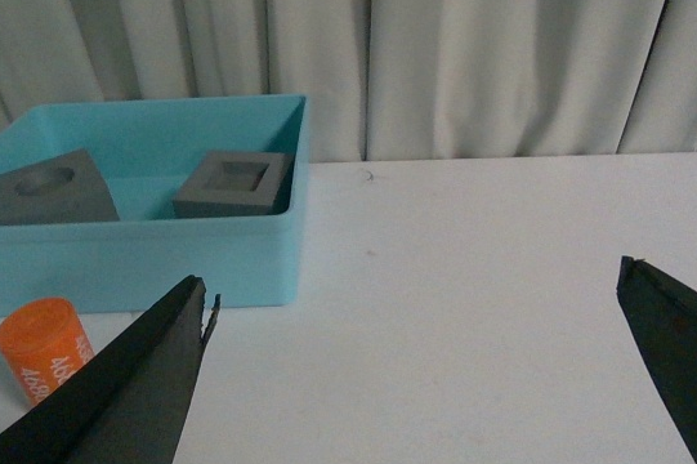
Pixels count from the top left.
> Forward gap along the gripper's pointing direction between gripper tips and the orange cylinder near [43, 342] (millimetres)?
145 mm
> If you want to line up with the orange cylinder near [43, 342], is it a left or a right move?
left
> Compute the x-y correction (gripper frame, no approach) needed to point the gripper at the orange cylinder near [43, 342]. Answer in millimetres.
left: 203 mm, down: 188 mm
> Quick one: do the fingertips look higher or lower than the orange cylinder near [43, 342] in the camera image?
higher
